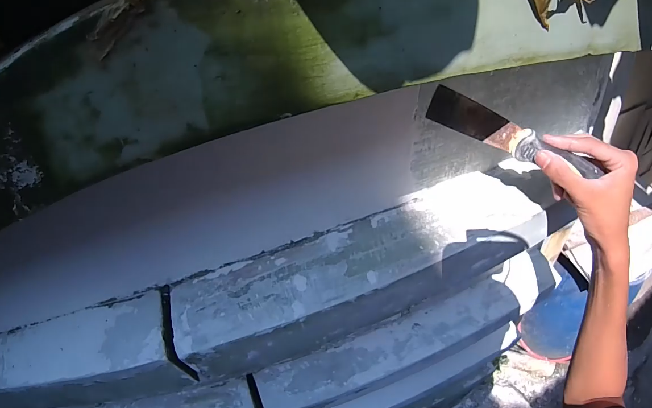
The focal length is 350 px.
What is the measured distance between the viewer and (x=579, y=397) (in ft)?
0.956

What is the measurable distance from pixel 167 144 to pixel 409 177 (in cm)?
26.9

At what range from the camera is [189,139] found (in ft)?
0.502

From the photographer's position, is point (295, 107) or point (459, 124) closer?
point (295, 107)

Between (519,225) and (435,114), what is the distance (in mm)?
160

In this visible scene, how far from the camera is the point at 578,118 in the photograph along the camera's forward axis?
0.396 m

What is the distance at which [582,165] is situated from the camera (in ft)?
0.833

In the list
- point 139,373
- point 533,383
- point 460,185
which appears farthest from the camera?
point 533,383

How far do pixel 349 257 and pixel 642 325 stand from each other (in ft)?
6.685

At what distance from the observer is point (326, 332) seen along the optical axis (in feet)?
1.110

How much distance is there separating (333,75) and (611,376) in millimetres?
429

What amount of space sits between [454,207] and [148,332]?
0.355 metres

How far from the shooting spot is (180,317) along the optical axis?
0.317 meters

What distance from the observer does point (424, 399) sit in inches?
35.74

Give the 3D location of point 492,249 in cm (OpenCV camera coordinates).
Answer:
(18.2, 5.2, 35.3)

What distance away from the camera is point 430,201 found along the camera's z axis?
382mm

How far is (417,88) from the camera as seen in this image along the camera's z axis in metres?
0.297

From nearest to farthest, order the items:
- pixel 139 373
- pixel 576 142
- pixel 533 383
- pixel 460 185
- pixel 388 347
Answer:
pixel 576 142 < pixel 139 373 < pixel 460 185 < pixel 388 347 < pixel 533 383

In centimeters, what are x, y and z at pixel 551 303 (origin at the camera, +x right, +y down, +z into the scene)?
(79.3, 37.2, 102.8)

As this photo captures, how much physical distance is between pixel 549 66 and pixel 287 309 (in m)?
0.383

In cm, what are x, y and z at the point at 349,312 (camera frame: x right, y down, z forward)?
(2.0, 10.4, 32.4)

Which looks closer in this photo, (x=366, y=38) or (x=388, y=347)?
(x=366, y=38)

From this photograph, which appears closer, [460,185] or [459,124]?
[459,124]
